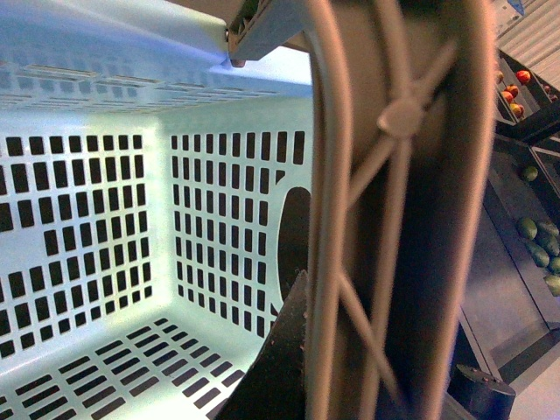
Could you estimate how far the point at (94, 259) is from the camera in cm? Format: JSON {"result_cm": 31.3}
Could you estimate how far the point at (353, 380) is from the camera in cm? Format: JSON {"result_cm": 6.8}
dist the point at (191, 34) to the point at (243, 351) in cm? Format: JSON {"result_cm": 28.0}
What depth would a depth sensor at the camera report for the point at (219, 140) in cm? Format: JSON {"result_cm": 29.3}
What's the distance from my viewpoint to the point at (72, 195) in cm? Format: JSON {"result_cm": 28.6}
How far is the point at (191, 34) from me, looking through this camera in cm? Format: JSON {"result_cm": 10.9}
